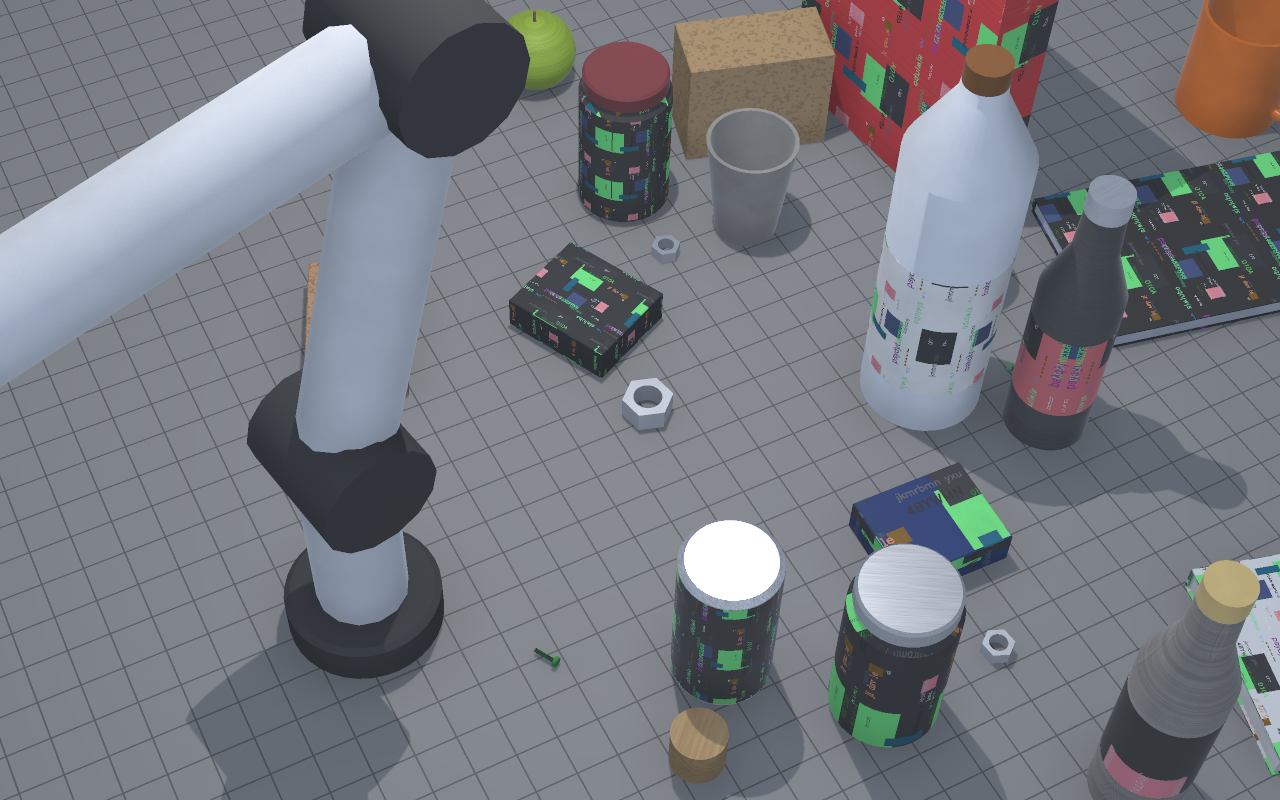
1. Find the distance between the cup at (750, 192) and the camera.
About 4.7 ft
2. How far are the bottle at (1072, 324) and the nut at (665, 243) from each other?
About 1.1 ft
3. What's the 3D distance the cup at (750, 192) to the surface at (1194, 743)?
About 1.8 ft
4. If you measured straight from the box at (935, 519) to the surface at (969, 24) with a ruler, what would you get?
About 1.2 ft
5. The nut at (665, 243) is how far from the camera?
About 4.9 ft
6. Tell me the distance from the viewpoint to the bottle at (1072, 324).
About 4.2 ft
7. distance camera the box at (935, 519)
About 4.3 ft
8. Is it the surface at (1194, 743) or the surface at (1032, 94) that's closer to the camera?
The surface at (1194, 743)
